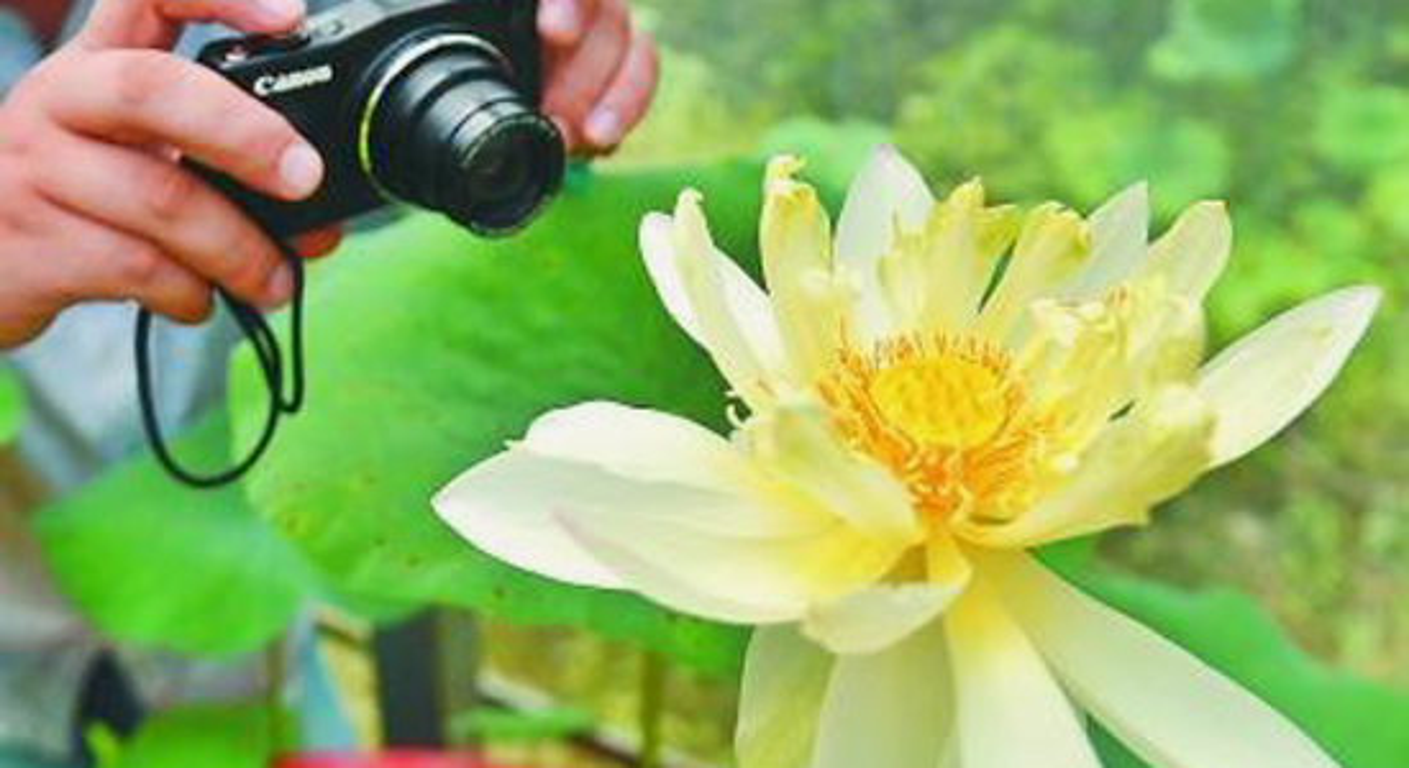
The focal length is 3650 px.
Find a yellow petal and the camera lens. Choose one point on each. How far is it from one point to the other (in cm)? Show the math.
Yellow petal: at (1115, 474), depth ~ 80.8 cm
Camera lens: at (459, 136), depth ~ 97.6 cm
Difference in the image plane ~ 17.8 cm
Depth difference = 97.6 - 80.8 = 16.8 cm
Straight-line distance = sqrt(difference in the image plane**2 + depth difference**2) = sqrt(17.8**2 + 16.8**2) = 24.5 cm
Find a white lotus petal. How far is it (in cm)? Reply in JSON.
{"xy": [726, 554], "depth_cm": 82.0}
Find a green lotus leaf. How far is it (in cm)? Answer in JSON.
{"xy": [477, 387], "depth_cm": 112.9}
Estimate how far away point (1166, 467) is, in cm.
80.3
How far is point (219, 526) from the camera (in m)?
1.502
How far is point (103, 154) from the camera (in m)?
1.053
